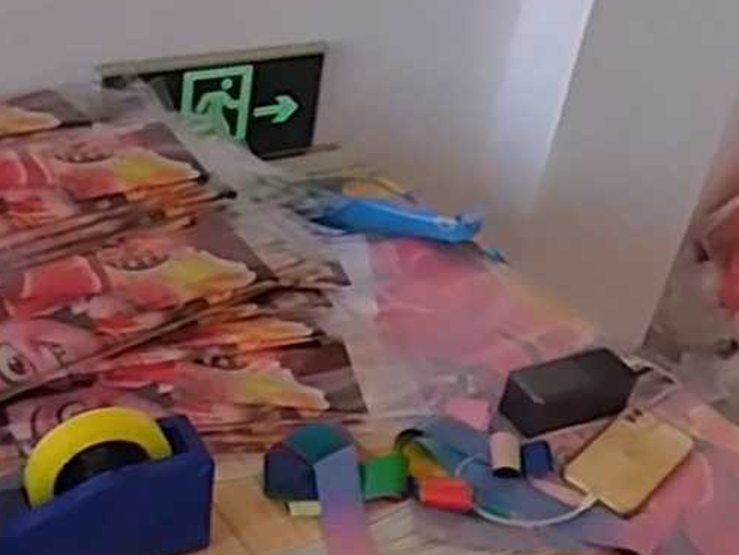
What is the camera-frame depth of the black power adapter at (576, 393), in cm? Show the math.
Edge pixels: (497, 410), (638, 371)
Real span across the view ≈ 14.9 cm
Span in the image = √((638 - 497)² + (410 - 371)²) = 146 px
Focal length ≈ 1060 px
Depth = focal length · real span / span in the image = 1060 · 14.9 / 146 = 108.2 cm
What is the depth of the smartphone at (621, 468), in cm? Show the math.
Edge pixels: (664, 420), (591, 496)
Real span across the view ≈ 10.3 cm
Span in the image = √((664 - 591)² + (496 - 420)²) = 105 px
Depth = focal length · real span / span in the image = 1060 · 10.3 / 105 = 104.0 cm
